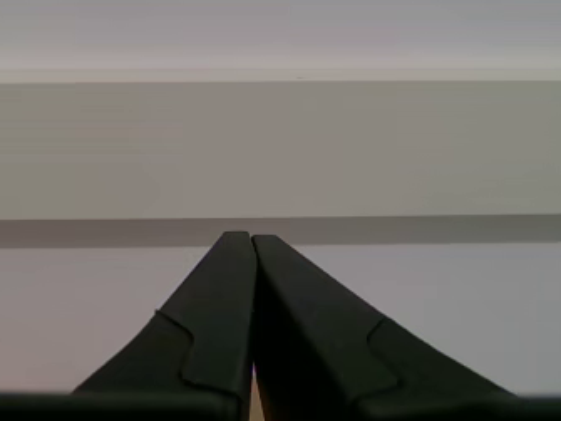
* **sensor-to-pixel 253,19 distance:** 0.419 m.
* **pixel 280,104 depth estimate:** 0.431 m.
* **real distance pixel 516,418 to pixel 253,19:** 0.406 m.
* **pixel 231,72 compared to pixel 516,418, nearer:** Pixel 516,418.
* **pixel 334,37 camera depth:** 0.431 m.
* **camera depth of pixel 555,187:** 0.486 m.
* **pixel 447,193 depth from viewpoint:** 0.477 m.
